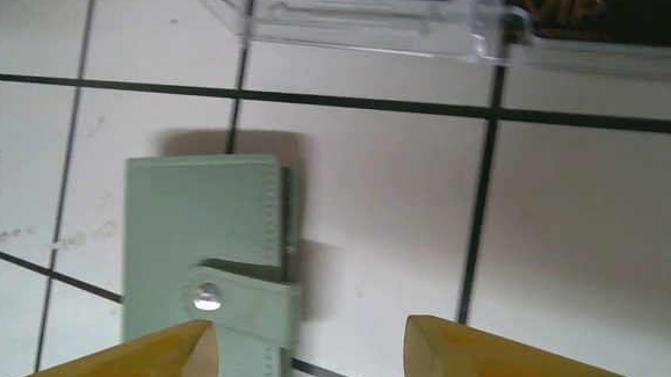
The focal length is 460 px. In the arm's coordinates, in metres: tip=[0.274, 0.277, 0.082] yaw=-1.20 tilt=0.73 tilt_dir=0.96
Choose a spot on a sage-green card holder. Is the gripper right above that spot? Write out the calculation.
Sage-green card holder: pixel (210, 233)
Spot straight below the gripper: (402, 297)
Gap right in the image ≈ -0.068 m
Gap up in the image ≈ 0.022 m
Image right, in the arm's axes = (cos(yaw), sin(yaw)) = (cos(-1.20), sin(-1.20)) = (0.362, -0.932)
Image up, in the arm's axes = (-sin(yaw), cos(yaw)) = (0.932, 0.362)
Move = gap right × image right + gap up × image up = -0.068 × (0.362, -0.932) + 0.022 × (0.932, 0.362) = (-0.004, 0.071) m
New position = tip + move = (0.274, 0.277) + (-0.004, 0.071) = (0.270, 0.348) m
Distance to move = √((-0.004)² + 0.071²) = 0.071 m
Lined up (within 0.02 m)? 0.071 ≥ 0.02, so no
